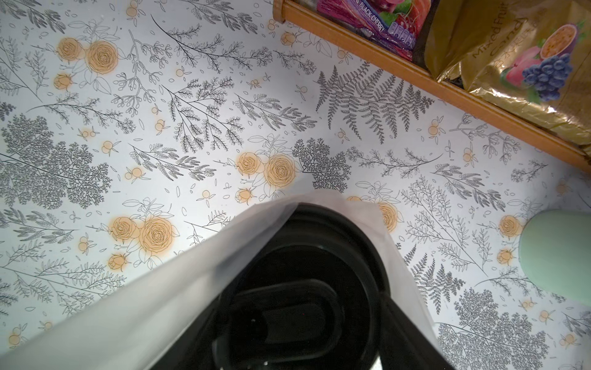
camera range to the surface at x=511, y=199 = 28.3 centimetres
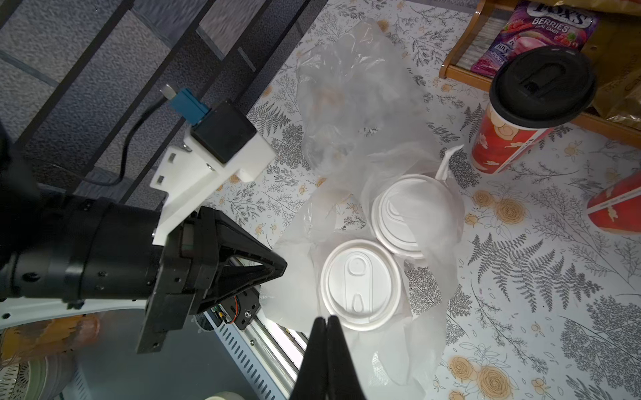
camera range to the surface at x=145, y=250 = 14.8 centimetres
